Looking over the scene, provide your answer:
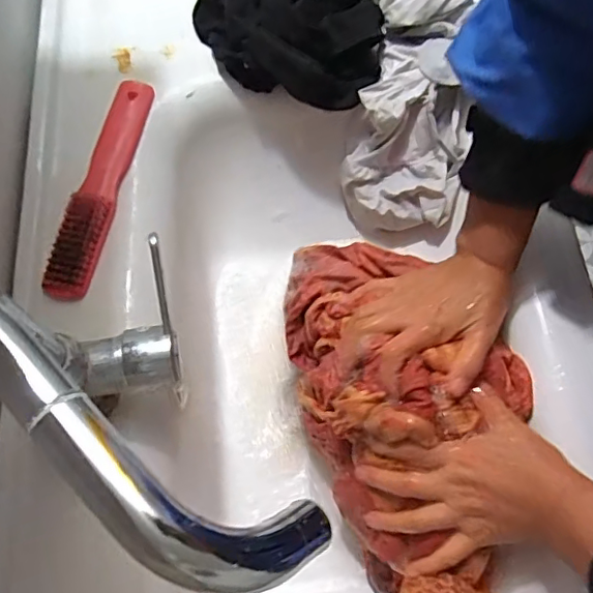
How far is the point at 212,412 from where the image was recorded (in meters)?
0.566

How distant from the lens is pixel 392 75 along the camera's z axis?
539mm

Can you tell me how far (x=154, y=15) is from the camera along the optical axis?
0.602m

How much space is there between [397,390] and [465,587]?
0.151 metres

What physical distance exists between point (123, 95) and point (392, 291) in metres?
0.297

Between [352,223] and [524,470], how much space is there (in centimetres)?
30.9

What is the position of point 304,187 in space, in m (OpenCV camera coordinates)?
(0.009, -0.114, 0.614)

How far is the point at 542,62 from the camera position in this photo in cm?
35.1

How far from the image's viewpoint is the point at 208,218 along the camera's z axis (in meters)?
0.593

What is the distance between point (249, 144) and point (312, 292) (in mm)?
168

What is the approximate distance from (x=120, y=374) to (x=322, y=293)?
203 millimetres

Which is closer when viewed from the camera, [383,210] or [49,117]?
[49,117]

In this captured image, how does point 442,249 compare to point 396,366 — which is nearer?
point 396,366

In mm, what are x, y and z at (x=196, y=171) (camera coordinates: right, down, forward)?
(-97, -122, 573)

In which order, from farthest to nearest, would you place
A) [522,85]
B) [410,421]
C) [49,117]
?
[49,117] > [410,421] > [522,85]

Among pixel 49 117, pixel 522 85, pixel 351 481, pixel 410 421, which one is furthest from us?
pixel 49 117

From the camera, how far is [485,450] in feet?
1.371

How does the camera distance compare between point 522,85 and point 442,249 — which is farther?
point 442,249

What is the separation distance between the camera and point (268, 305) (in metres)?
0.599

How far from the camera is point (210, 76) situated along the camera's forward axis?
0.564 meters

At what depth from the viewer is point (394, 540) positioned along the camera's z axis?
0.440 meters

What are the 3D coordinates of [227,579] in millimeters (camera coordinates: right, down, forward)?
(-25, 100, 207)

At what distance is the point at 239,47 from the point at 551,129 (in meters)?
0.288
